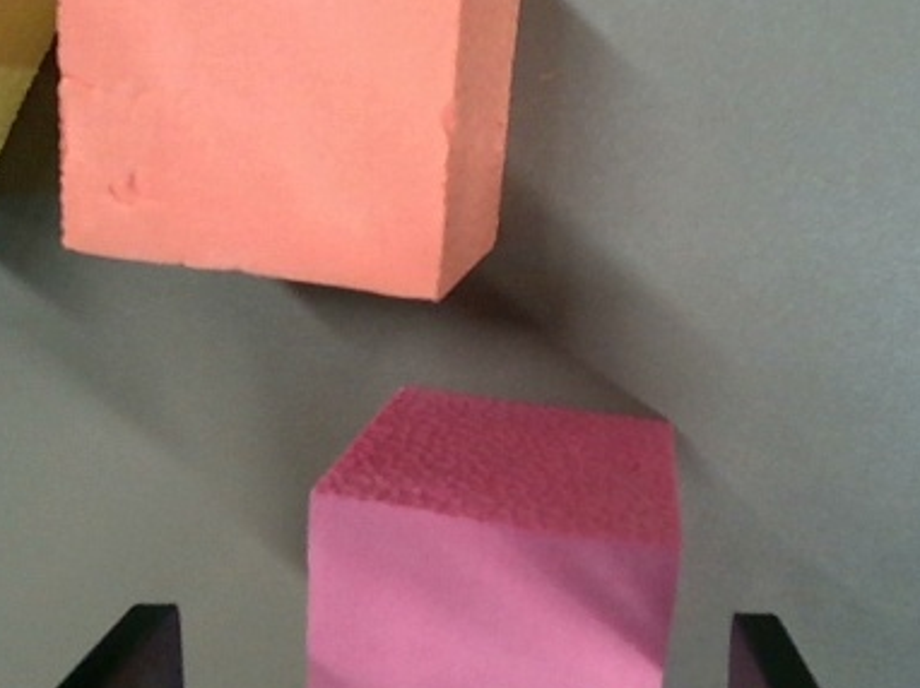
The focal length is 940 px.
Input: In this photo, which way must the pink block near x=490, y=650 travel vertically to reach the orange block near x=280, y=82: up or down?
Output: up
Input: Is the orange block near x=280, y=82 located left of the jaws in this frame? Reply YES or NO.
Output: YES
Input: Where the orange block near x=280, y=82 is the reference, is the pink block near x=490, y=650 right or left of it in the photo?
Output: right
